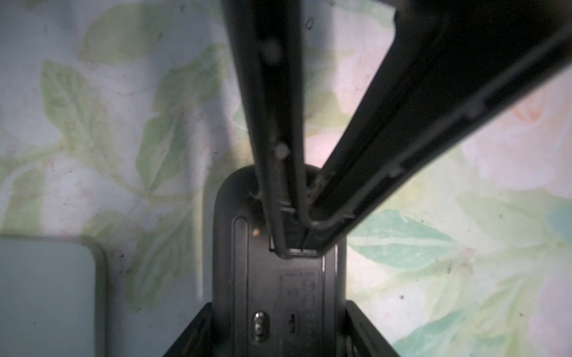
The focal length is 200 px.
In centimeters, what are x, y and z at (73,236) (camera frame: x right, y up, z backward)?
(-9.6, -2.0, -9.3)

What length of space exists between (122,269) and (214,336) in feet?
0.185

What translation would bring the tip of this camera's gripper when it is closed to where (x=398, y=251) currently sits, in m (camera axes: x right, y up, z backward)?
(0.057, 0.023, -0.001)

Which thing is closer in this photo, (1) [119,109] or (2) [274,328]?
(2) [274,328]

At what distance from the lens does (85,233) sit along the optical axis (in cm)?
9.3

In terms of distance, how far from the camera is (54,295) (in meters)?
0.086

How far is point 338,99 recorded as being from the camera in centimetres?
9.5

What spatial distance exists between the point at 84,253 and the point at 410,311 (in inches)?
5.95

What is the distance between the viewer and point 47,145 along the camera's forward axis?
9.2cm

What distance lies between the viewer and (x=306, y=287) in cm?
7.4

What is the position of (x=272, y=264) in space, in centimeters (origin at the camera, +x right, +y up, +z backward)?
(-0.3, -2.5, -7.3)

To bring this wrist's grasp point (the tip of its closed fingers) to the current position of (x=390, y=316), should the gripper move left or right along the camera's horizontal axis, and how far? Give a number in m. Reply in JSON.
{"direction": "right", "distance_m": 0.053}

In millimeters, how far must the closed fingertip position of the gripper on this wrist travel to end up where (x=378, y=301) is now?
48

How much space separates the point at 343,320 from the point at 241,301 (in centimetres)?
4.3

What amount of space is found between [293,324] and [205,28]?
4.86 inches

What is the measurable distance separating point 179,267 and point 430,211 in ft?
0.402

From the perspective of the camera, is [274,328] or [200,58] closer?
[274,328]

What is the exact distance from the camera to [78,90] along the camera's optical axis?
9.1 centimetres

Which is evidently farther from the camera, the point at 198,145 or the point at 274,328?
the point at 198,145

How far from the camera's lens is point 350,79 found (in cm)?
9.5

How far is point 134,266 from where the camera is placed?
9.4 cm

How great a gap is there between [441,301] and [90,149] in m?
0.180

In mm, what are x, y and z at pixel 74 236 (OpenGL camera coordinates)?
(-96, -19, -93)

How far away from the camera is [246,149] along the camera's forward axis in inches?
3.71
